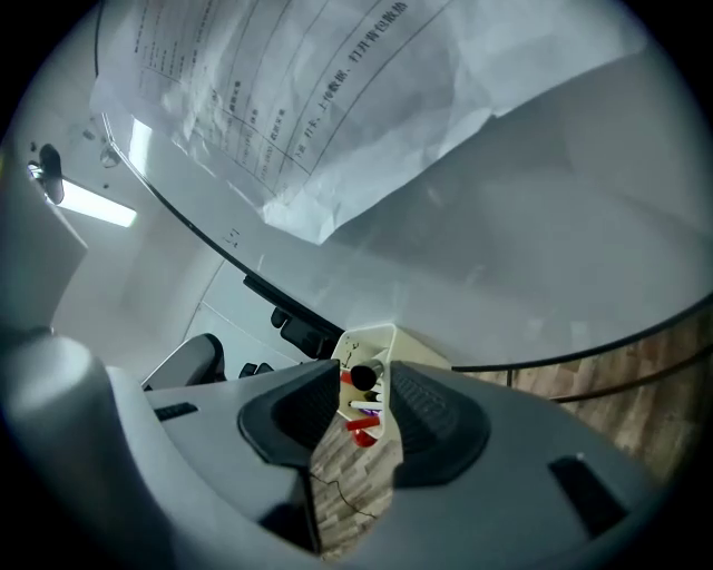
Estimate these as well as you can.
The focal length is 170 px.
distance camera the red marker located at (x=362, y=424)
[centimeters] approximately 14.4cm
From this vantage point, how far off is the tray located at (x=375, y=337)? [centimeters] approximately 19.9cm
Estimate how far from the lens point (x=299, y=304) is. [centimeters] approximately 22.5cm
